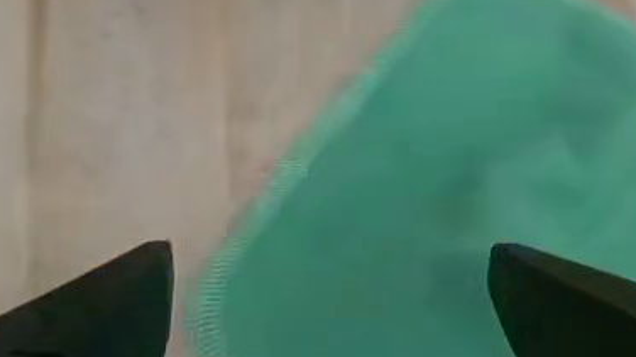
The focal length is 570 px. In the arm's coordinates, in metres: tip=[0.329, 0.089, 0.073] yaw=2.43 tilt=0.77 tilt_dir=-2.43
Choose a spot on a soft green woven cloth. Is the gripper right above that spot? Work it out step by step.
Soft green woven cloth: at (523, 131)
Spot straight below the gripper: (289, 312)
Error right in the image ≈ 0.075 m
Error up in the image ≈ 0.058 m
Image right, in the arm's axes = (cos(yaw), sin(yaw)) = (cos(2.43), sin(2.43)) = (-0.757, 0.653)
Image up, in the arm's axes = (-sin(yaw), cos(yaw)) = (-0.653, -0.757)
Move = error right · image right + error up · image up = 0.075 · (-0.757, 0.653) + 0.058 · (-0.653, -0.757) = (-0.095, 0.005) m
Goal = tip + move = (0.329, 0.089) + (-0.095, 0.005) = (0.234, 0.094) m
Length of the move = √((-0.095)² + 0.005²) = 0.095 m
Lined up (within 0.02 m)? 0.095 ≥ 0.02, so no
